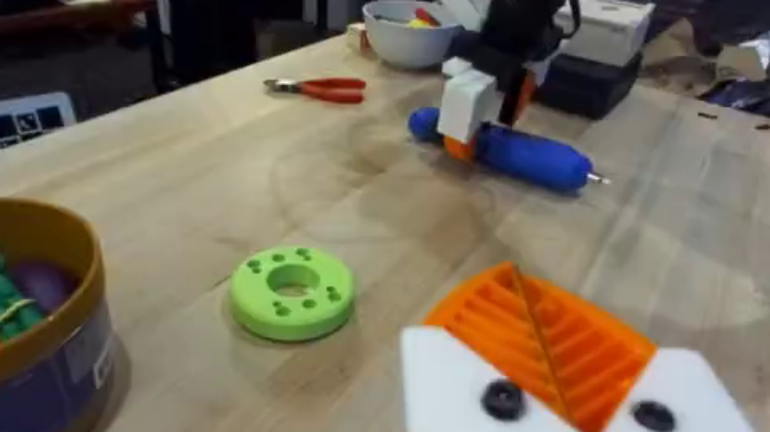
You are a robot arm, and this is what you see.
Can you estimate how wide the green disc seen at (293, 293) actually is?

0.085 m

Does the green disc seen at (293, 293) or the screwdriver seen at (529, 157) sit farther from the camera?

the screwdriver

